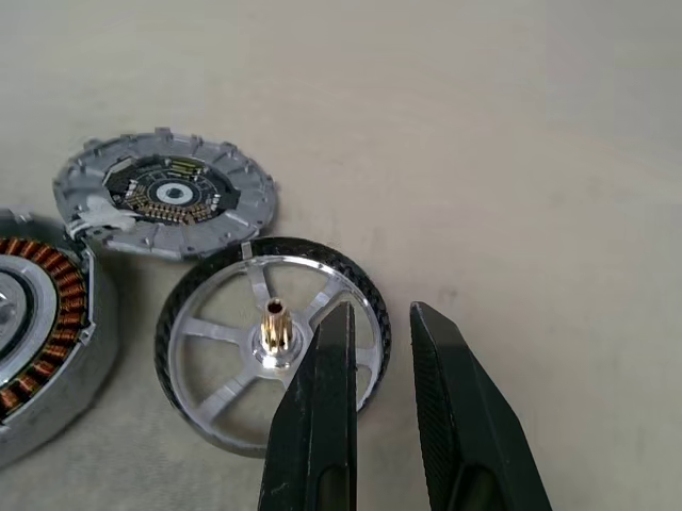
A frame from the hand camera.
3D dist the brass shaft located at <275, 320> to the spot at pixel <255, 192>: 8.2 cm
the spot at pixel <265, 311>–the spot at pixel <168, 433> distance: 5.7 cm
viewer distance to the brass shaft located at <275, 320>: 12.9 cm
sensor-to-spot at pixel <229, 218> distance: 17.8 cm
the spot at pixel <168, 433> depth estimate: 14.0 cm
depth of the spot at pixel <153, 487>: 12.9 cm
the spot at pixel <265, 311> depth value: 12.8 cm
